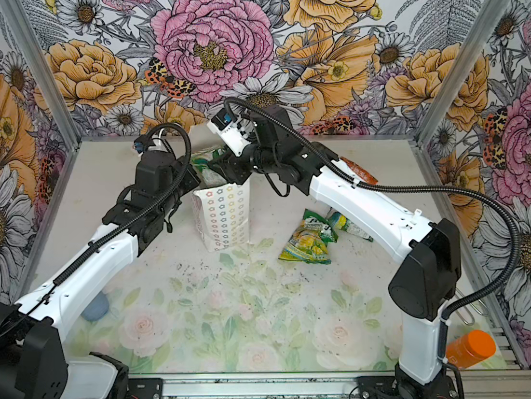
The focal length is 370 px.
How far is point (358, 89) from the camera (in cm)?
113.6
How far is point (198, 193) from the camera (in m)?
0.77
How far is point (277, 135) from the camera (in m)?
0.63
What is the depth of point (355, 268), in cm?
94.5
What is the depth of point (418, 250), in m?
0.48
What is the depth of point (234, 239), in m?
0.92
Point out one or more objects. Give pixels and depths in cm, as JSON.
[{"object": "yellow green snack packet", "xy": [312, 241], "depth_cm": 92.7}]
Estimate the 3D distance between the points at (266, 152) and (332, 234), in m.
0.39
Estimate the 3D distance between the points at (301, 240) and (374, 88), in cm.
53.7
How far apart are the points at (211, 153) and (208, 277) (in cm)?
33.0
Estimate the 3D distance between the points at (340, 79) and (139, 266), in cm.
78.5
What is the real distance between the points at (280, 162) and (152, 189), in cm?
22.5
